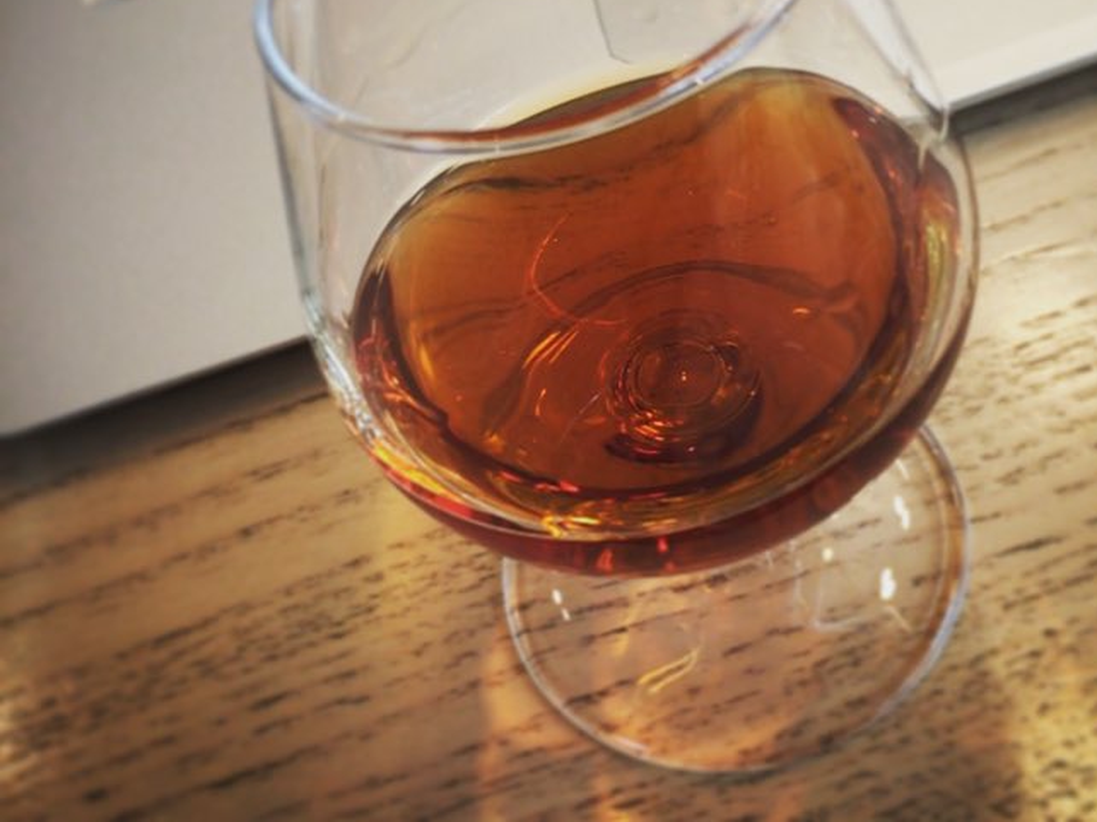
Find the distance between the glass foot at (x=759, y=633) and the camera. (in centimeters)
34.6
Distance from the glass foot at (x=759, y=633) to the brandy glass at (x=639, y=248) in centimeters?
5.6
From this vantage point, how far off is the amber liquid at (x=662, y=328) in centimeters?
34.3
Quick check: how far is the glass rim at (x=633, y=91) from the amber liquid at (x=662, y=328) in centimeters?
6.4
